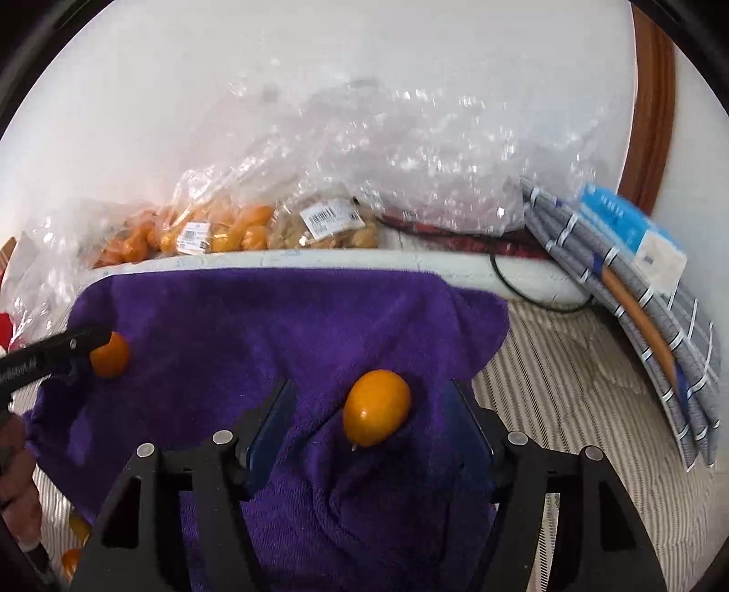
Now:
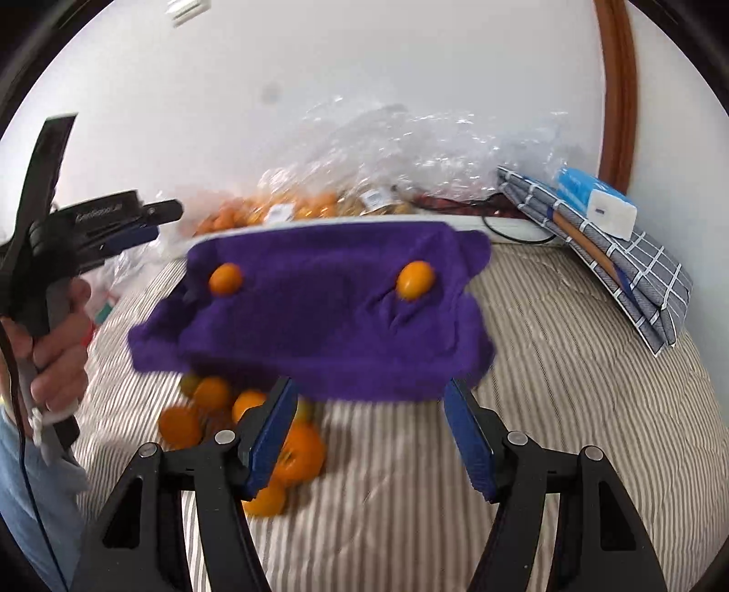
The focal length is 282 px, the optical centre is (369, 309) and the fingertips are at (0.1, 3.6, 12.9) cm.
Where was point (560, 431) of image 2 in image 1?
out of view
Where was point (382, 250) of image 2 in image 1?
[328, 317]
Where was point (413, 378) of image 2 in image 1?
out of view
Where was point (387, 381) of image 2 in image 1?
out of view
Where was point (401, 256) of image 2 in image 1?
[358, 332]
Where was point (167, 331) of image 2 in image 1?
[53, 427]
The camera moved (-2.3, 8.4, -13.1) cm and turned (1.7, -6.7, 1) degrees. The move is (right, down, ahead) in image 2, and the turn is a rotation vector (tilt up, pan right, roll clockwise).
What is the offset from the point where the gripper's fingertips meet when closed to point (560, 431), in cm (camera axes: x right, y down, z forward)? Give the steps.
Match in image 1: out of view, so can't triangulate
Estimated depth ≈ 16.1 cm
Right of the camera ≈ 14.3 cm
Down from the camera ≈ 9.1 cm
From the fingertips = (right, down, depth) - fingertips = (14.3, 9.1, 16.1) - (0.1, 3.6, 12.9) = (14.2, 5.5, 3.2) cm
Between the fingers? no
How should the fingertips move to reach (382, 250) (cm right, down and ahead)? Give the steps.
Match in image 1: (328, 317)
Lens distortion: small
Corrected for the turn = (328, 317) rotated by (-1.7, 6.7, -1) degrees = (361, 326)
Parallax in y = 326 - 250 = 76 px
Pixels from centre = 326 - 309 = 17 px
Depth = (focal length × move down - pixels from centre × move ahead) / parallax = (282 × 8.4 - 17 × (-13.1)) / 76 = (2368.8 - (-222.7)) / 76 = 2591.5 / 76 = 34.1 cm
Right of the camera ≈ 1.5 cm
Down from the camera ≈ -7.3 cm
From the fingertips = (right, down, depth) - fingertips = (1.5, -7.3, 34.1) - (0.1, 3.6, 12.9) = (1.4, -10.9, 21.2) cm
Between the fingers? no
